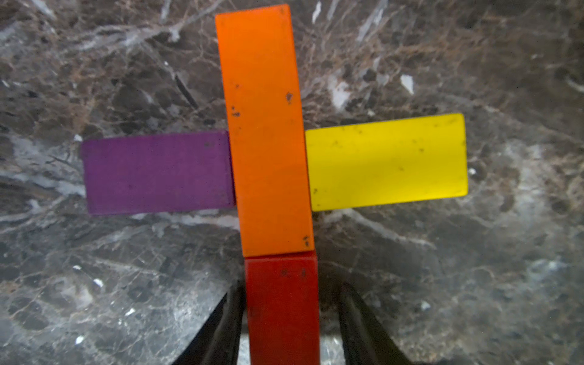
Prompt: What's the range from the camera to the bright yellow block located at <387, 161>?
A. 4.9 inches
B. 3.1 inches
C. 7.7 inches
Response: B. 3.1 inches

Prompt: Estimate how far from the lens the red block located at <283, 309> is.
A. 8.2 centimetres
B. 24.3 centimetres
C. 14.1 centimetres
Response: A. 8.2 centimetres

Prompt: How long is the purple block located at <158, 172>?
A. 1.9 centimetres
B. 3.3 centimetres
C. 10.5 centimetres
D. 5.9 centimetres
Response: D. 5.9 centimetres

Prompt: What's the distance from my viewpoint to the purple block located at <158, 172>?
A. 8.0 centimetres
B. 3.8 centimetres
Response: A. 8.0 centimetres

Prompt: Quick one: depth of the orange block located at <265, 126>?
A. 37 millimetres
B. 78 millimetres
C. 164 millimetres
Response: B. 78 millimetres

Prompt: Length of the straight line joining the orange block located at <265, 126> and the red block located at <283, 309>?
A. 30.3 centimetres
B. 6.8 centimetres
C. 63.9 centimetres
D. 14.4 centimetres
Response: B. 6.8 centimetres

